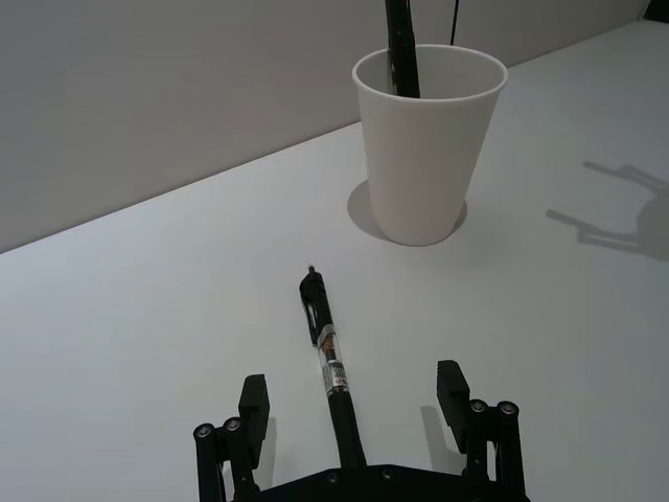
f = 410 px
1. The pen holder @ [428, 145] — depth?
It's about 23.1 centimetres away.
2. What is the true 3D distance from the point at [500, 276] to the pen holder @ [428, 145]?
My estimate is 10.8 centimetres.
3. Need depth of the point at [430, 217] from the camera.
27.7 centimetres, roughly.
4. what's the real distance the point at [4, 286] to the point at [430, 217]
Estimated: 29.0 centimetres.
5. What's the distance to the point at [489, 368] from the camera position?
About 23.0 centimetres from the camera.
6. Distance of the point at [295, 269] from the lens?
28.8 centimetres, roughly.
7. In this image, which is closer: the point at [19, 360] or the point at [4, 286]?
The point at [19, 360], it seems.
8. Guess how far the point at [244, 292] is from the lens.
The point at [244, 292] sits about 27.3 centimetres away.
